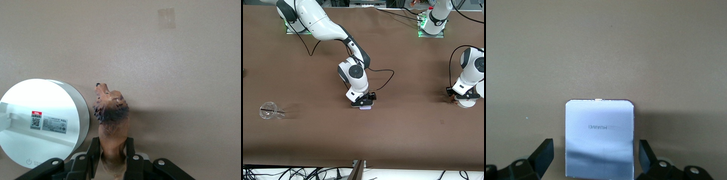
[request] How far does the camera sit from the pale lavender phone @ (599,139)? Use a full sentence.
[reply] The distance between the lens and the pale lavender phone @ (599,139) is 151mm.
[request] how far should the hand go to the side and up or down to be in front of the pale lavender phone @ (599,139)
Use a full sentence.
[reply] The lateral and vertical move bringing the gripper in line with the pale lavender phone @ (599,139) is 2mm to the right and 11mm up.
